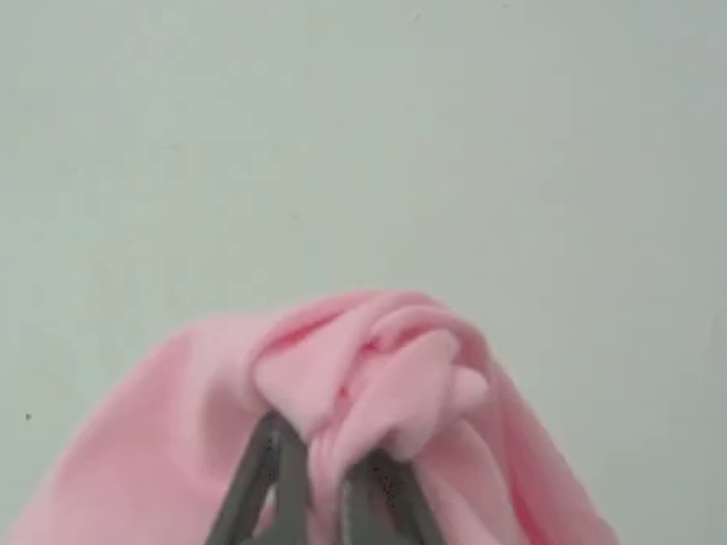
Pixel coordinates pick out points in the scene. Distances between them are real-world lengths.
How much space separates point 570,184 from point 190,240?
0.273 m

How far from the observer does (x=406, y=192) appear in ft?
1.697

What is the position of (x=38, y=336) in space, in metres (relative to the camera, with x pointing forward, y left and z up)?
(0.662, 0.272, -0.054)

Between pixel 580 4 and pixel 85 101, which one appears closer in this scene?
pixel 580 4

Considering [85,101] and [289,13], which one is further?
[85,101]

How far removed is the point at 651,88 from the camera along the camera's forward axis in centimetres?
44.9

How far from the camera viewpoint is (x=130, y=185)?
597 millimetres

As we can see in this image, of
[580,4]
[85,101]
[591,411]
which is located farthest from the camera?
[85,101]

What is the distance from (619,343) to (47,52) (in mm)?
450

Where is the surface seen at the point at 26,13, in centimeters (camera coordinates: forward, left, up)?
(59.7, 24.4, 18.7)

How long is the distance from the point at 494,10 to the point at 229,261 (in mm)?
246

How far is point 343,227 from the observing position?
54.1 centimetres

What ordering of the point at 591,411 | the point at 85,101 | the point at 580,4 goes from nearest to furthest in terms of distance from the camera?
1. the point at 580,4
2. the point at 591,411
3. the point at 85,101

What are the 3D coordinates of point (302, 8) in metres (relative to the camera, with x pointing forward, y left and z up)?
(0.515, 0.038, 0.162)

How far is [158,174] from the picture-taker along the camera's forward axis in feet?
1.921

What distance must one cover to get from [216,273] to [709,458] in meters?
0.356

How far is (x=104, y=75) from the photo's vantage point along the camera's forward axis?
0.584m

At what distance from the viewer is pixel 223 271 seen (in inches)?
23.01

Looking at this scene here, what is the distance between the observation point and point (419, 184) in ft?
1.683

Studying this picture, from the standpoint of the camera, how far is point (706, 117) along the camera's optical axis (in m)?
0.441

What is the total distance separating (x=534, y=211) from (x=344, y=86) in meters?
0.142

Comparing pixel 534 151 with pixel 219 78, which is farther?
pixel 219 78

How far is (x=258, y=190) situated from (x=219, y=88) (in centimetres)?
7.1
